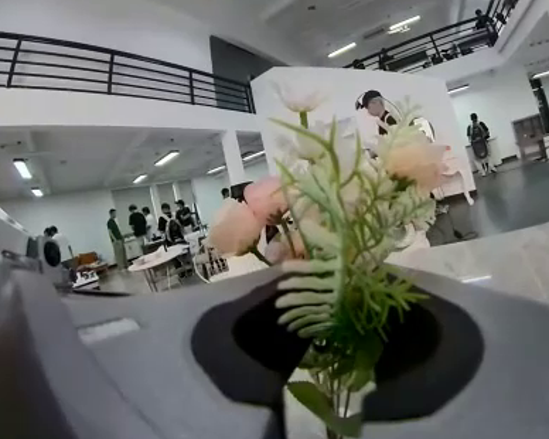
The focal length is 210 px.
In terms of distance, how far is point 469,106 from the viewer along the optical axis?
10.711 feet

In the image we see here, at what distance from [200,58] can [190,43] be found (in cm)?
41.0

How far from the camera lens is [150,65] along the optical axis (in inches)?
124.73

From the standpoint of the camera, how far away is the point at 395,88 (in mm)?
2742

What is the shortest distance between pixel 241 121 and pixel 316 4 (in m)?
4.514

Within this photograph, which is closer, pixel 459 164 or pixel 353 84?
pixel 459 164

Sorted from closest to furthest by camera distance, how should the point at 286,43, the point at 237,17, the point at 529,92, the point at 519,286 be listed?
the point at 519,286, the point at 529,92, the point at 237,17, the point at 286,43

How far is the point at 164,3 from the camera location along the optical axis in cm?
303.6

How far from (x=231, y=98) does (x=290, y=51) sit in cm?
363.3

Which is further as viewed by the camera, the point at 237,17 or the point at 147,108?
the point at 237,17

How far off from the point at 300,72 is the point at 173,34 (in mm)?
2841

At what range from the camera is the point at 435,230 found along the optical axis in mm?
2162

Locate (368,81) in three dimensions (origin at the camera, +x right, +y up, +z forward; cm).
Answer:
(158.4, 241.0, 298.2)

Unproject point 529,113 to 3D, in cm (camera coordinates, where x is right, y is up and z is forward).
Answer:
(590.0, 207.1, 229.7)

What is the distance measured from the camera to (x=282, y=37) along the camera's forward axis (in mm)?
5584

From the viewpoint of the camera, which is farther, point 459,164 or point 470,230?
point 459,164

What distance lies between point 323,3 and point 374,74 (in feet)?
13.174

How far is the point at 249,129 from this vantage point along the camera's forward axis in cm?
446.6

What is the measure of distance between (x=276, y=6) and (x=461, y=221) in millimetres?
7097

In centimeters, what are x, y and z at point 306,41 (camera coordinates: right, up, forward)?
(79.5, 628.3, 595.3)

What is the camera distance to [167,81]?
3.413 metres

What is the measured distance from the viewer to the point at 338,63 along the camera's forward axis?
22.986 ft

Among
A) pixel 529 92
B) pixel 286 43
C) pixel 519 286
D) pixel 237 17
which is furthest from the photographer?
pixel 286 43
